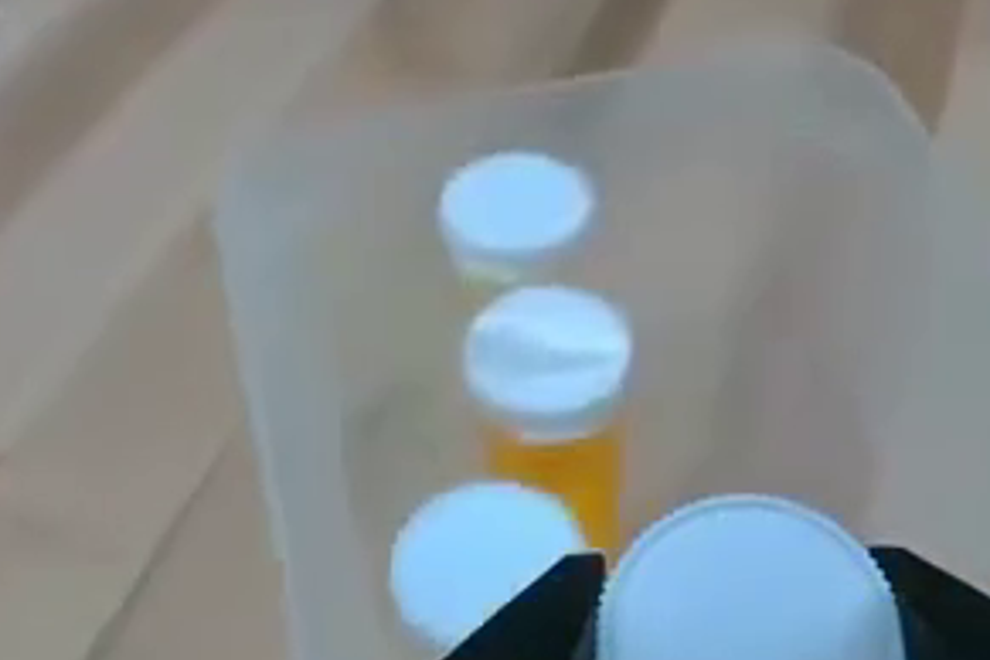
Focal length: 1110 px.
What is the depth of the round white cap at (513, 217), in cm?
19.2
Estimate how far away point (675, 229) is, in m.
0.283
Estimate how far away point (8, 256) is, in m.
0.268
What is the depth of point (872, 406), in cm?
24.8
